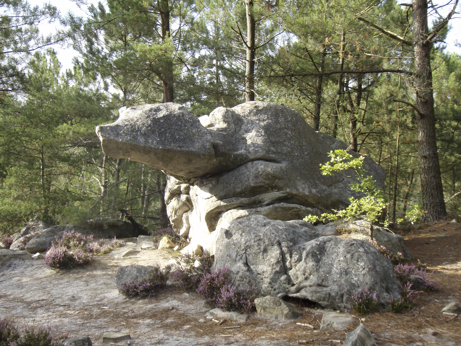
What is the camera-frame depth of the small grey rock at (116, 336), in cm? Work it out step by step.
Opposite edges: (101, 337), (130, 336)
Physical size parallel to the image plane ≈ 32.7 cm
Size in the image = √((130 − 101)² + (337 − 336)²) = 29 px
Focal length ≈ 330 px
Depth = focal length × physical size ÷ size in the image = 330 × 32.7 ÷ 29 = 372.1 cm
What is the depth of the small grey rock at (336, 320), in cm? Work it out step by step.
Opposite edges: (321, 320), (353, 320)
Physical size parallel to the image plane ≈ 36.9 cm
Size in the image = 353 − 321 = 32 px
Depth = focal length × physical size ÷ size in the image = 330 × 36.9 ÷ 32 = 380.5 cm
